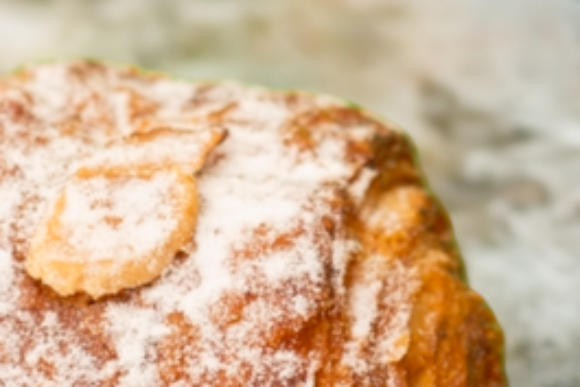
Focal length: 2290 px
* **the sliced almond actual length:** 0.034 m
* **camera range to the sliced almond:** 0.329 m
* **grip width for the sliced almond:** 0.019 m
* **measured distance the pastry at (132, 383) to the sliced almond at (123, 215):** 0.026 m
